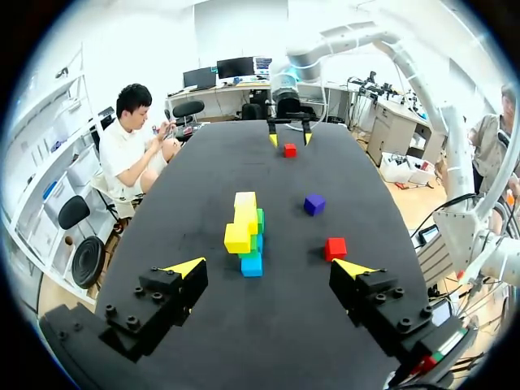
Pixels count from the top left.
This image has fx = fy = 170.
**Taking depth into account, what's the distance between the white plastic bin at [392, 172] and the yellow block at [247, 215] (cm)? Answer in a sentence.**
It's about 192.4 centimeters.

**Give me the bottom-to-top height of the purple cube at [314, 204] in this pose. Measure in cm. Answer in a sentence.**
It's 3.0 centimeters tall.

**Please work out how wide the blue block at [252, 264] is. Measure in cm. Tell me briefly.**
Close to 3.1 centimeters.

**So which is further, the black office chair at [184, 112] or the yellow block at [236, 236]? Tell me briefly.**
the black office chair

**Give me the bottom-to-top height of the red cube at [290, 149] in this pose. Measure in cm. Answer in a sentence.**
It stands 3.0 centimeters high.

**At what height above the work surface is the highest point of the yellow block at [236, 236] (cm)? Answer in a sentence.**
Its top is 8.9 centimeters up.

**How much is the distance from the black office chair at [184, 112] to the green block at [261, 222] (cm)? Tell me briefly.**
156.3 centimeters or so.

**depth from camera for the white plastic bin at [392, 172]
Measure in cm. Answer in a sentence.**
I'd say 151.7 centimeters.

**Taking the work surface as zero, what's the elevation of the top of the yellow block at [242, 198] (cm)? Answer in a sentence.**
Its top is 9.0 centimeters up.

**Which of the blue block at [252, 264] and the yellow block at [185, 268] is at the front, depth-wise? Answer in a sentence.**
The yellow block sits closer.

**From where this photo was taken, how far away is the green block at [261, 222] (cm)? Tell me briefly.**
29.2 centimeters.

